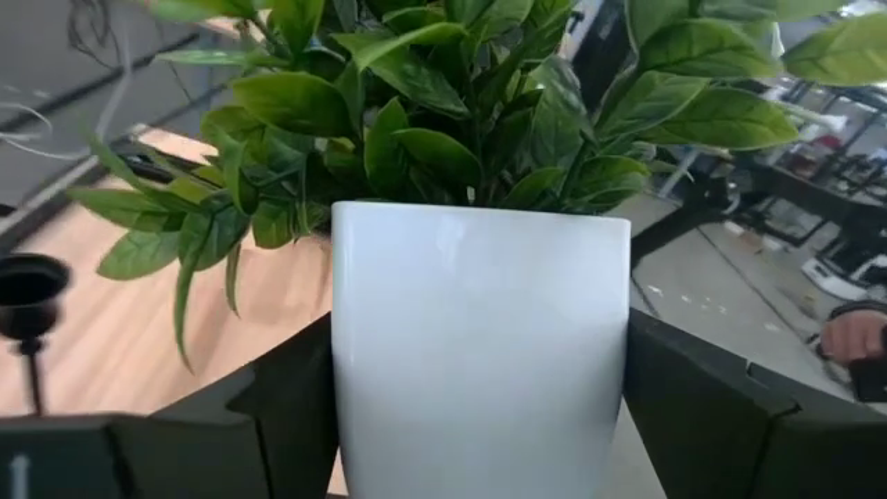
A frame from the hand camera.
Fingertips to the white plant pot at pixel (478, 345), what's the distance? 29 mm.
